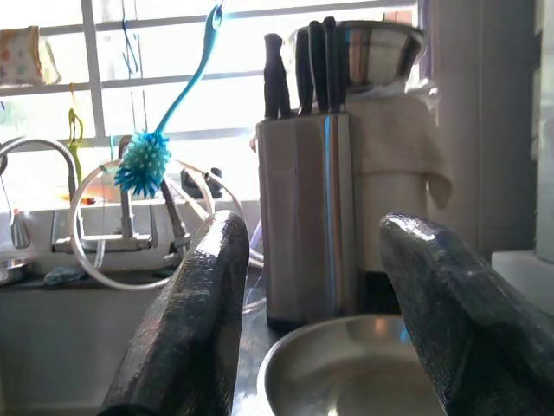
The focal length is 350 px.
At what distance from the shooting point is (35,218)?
2.190 ft

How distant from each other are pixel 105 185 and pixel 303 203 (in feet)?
1.504

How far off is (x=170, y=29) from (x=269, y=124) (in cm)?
41.2

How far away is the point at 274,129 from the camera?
37.9 centimetres

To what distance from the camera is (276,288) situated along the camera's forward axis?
39.5cm

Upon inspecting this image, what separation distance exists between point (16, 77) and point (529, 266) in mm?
924

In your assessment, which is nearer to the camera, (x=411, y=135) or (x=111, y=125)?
(x=411, y=135)

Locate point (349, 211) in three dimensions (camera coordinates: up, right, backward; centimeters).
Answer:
(-1.0, 7.8, -37.1)

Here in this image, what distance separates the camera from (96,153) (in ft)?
2.276

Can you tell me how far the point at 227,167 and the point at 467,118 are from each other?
0.437 m

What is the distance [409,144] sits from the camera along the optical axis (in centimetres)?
45.7

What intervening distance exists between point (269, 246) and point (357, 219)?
10.4 cm

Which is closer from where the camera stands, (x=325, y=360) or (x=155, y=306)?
(x=155, y=306)

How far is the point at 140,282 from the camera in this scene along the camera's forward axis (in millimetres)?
595

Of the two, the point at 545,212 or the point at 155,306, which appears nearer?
the point at 155,306

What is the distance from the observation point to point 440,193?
1.489 feet

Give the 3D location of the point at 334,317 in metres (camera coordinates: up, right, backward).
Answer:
(-0.125, 0.062, -0.372)

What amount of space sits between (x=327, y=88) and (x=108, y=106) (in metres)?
0.468

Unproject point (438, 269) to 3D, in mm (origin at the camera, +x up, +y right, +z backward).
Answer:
(-13, 32, -68)

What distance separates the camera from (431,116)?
0.465 meters

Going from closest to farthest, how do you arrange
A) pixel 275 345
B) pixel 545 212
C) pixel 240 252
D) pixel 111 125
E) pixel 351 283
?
1. pixel 240 252
2. pixel 275 345
3. pixel 351 283
4. pixel 545 212
5. pixel 111 125

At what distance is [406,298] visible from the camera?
8.4 centimetres

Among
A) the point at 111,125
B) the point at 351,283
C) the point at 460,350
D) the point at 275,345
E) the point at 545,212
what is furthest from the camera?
the point at 111,125
